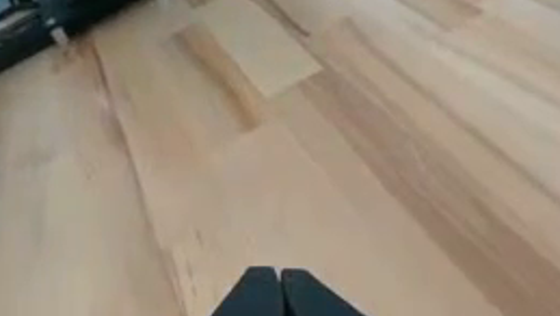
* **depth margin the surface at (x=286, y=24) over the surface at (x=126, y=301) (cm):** 18
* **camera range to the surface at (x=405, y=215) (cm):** 32
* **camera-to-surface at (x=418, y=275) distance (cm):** 29
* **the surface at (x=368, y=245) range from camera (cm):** 31
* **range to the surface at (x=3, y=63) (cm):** 68
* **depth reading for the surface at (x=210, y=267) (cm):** 34
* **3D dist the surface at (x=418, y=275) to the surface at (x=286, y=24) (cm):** 28
